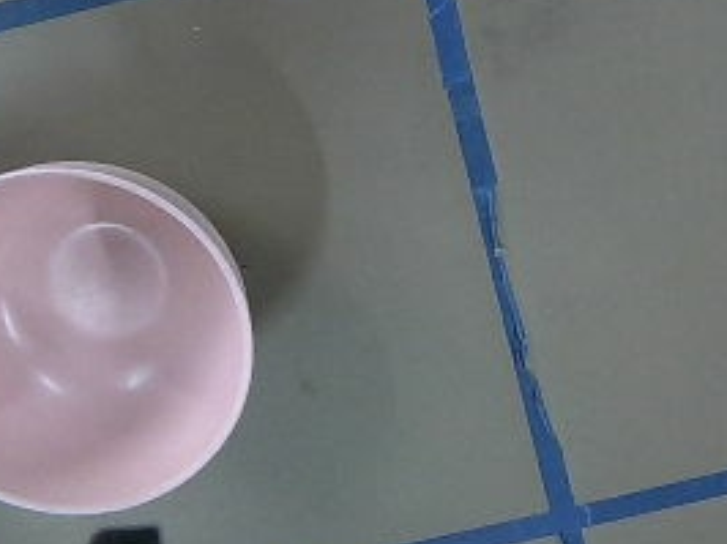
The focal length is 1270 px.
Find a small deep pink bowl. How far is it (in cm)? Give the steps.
Pixel: (64, 307)
Edge pixels: (64, 165), (64, 512)
Span in the image = 512 - 165 = 347 px
True span: about 11.8 cm
Distance = focal length * true span / span in the image = 1270 * 11.8 / 347 = 43.2 cm
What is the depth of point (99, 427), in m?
0.459
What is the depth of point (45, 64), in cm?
44.1
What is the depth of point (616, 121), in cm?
44.8
